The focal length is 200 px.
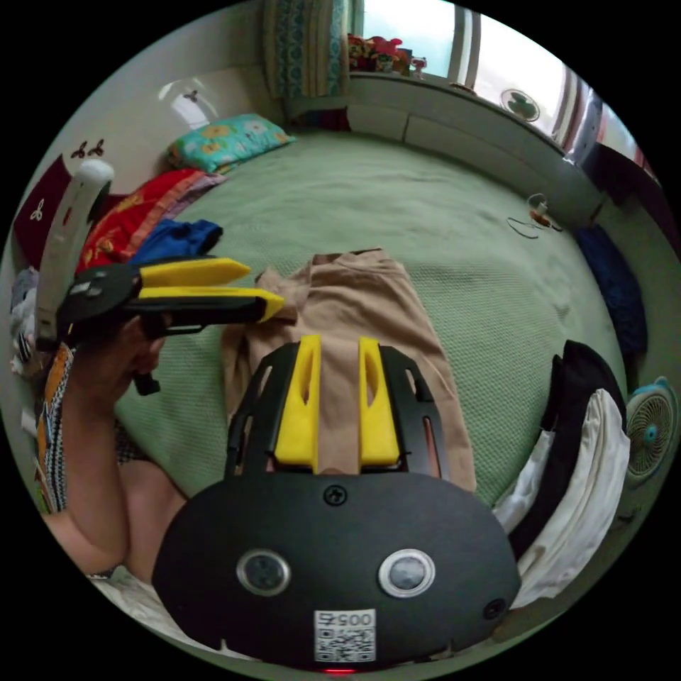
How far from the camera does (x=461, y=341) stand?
0.864ft

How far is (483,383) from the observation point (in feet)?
0.782

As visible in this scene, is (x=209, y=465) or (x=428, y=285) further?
(x=428, y=285)

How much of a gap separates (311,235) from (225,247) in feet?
0.581

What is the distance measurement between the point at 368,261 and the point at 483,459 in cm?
32.9

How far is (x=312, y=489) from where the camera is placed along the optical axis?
4.7 centimetres

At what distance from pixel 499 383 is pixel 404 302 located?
0.188 meters

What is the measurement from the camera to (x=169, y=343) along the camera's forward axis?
0.261 meters

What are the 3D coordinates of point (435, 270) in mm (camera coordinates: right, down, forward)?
(164, -132, 313)

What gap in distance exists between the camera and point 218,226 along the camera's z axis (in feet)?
1.055

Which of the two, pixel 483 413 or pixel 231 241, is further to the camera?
pixel 231 241

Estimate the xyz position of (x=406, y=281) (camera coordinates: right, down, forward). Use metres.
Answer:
(0.093, -0.095, 0.277)

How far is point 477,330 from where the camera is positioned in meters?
0.272

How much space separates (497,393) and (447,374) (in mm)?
92

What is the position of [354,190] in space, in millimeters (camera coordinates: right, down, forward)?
(30, -403, 425)

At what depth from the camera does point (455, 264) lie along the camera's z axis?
32.4cm

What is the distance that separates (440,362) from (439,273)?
0.168 m

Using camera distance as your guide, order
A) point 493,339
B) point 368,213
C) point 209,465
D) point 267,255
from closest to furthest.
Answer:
point 209,465 < point 493,339 < point 267,255 < point 368,213

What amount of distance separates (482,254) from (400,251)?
0.208 m

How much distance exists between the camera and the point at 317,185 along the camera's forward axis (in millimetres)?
437

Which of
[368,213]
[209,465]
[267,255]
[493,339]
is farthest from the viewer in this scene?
[368,213]

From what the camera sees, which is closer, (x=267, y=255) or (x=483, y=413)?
(x=483, y=413)

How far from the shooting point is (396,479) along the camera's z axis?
49 millimetres
